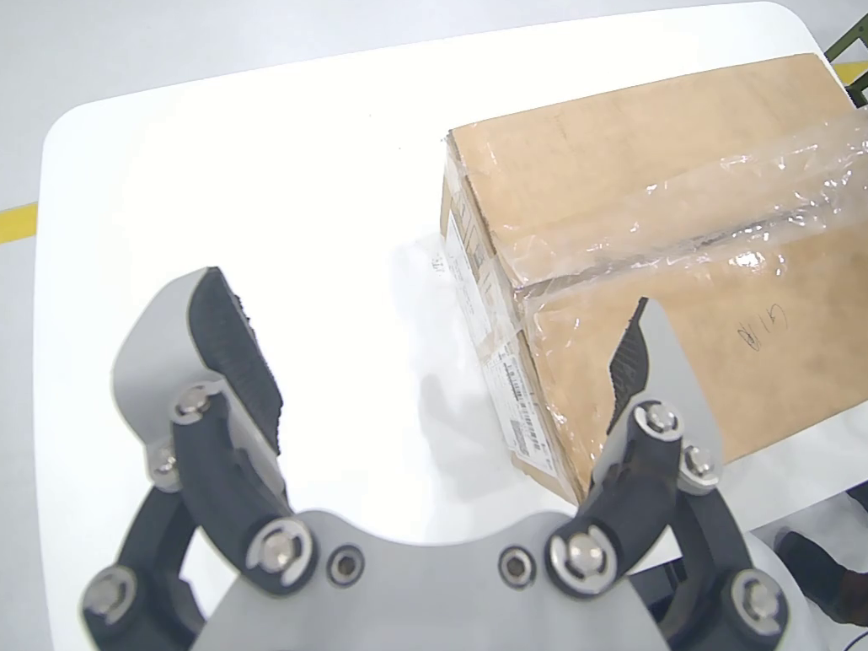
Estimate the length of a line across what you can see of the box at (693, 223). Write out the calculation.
Actual span ≈ 24.5 cm
Edges: (656, 83), (755, 450)
Span in the image = √((755 − 656)² + (450 − 83)²) = 380 px
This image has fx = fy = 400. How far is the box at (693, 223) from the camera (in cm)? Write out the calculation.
Depth = focal length × actual span ÷ span in the image = 400 × 24.5 ÷ 380 = 25.8 cm
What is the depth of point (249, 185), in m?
0.425
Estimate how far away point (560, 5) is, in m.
1.314
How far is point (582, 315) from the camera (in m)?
0.232
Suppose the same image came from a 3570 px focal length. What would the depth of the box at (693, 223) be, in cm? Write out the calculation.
Depth = focal length × actual span ÷ span in the image = 3570 × 24.5 ÷ 380 = 230.2 cm
